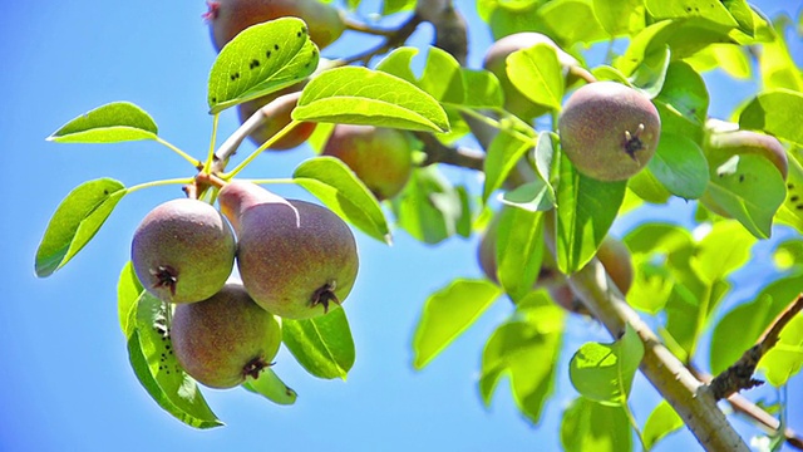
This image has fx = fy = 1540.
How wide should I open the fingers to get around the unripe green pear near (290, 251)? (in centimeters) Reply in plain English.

The real width of the unripe green pear near (290, 251) is roughly 5.1 cm.

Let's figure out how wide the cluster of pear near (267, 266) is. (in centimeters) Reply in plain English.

The breadth of the cluster of pear near (267, 266) is about 9.2 cm.

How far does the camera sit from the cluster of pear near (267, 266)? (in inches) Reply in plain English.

The range from the camera to the cluster of pear near (267, 266) is 26.4 in.

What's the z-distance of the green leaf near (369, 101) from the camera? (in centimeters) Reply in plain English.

Seen from the camera, the green leaf near (369, 101) lies at a depth of 69.3 cm.

